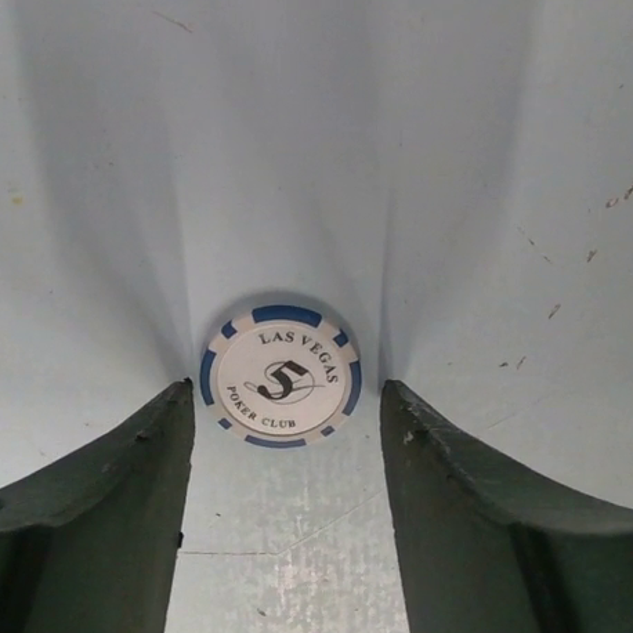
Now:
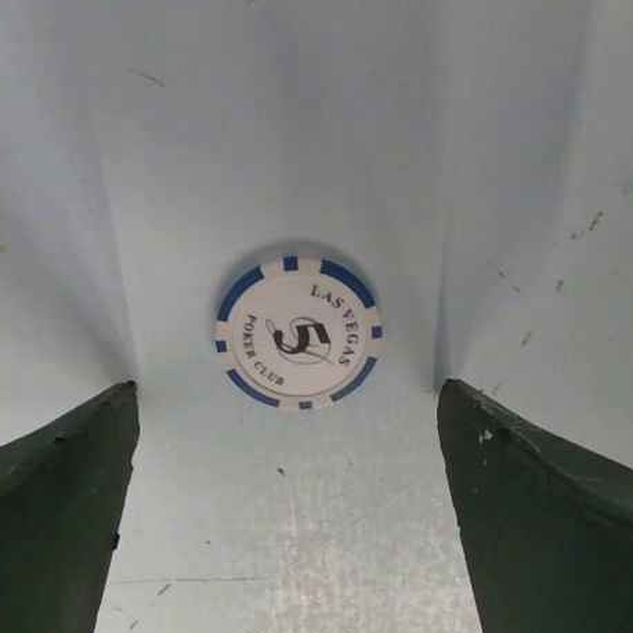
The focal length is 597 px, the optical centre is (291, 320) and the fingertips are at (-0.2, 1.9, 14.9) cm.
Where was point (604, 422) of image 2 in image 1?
[629, 400]
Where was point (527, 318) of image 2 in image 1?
[556, 289]
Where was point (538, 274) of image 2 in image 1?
[569, 244]
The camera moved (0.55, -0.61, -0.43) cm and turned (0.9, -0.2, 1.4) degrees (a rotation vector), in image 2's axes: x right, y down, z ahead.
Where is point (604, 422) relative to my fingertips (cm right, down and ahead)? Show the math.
In image 1: (629, 400)
Lens distortion: small
With the camera's turn undone = (629, 400) rotated by (-0.9, 0.2, -1.4) degrees = (634, 401)
Disparity in x = 634 - 604 = 30 px
Pixels from centre = 634 - 291 = 343 px
Depth = (focal length * move right - pixels from centre * move ahead) / disparity = (597 * 0.55 - 343 * (-0.43)) / 30 = (328.35 - (-147.49)) / 30 = 475.84 / 30 = 15.9 cm
Right of the camera = (x - centre x) * depth / focal length = (604 - 291) * 15.9 / 597 = 8.3 cm
Down from the camera = (y - centre y) * depth / focal length = (422 - 320) * 15.9 / 597 = 2.7 cm
From the fingertips = (right, down, depth) - fingertips = (8.3, 2.7, 15.9) - (-0.2, 1.9, 14.9) = (8.5, 0.8, 1.0) cm
Between the fingers? no
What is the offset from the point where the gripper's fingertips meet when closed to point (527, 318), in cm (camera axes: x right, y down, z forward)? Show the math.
In image 1: (556, 289)
Lens distortion: small
With the camera's turn undone = (556, 289) rotated by (-0.9, 0.2, -1.4) degrees = (558, 292)
Disparity in x = 558 - 527 = 31 px
Pixels from centre = 558 - 291 = 267 px
Depth = (focal length * move right - pixels from centre * move ahead) / disparity = (597 * 0.55 - 267 * (-0.43)) / 31 = (328.35 - (-114.81)) / 31 = 443.16 / 31 = 14.3 cm
Right of the camera = (x - centre x) * depth / focal length = (527 - 291) * 14.3 / 597 = 5.7 cm
Down from the camera = (y - centre y) * depth / focal length = (318 - 320) * 14.3 / 597 = 0.0 cm
From the fingertips = (right, down, depth) - fingertips = (5.7, 0.0, 14.3) - (-0.2, 1.9, 14.9) = (5.9, -1.9, -0.6) cm
Between the fingers? no
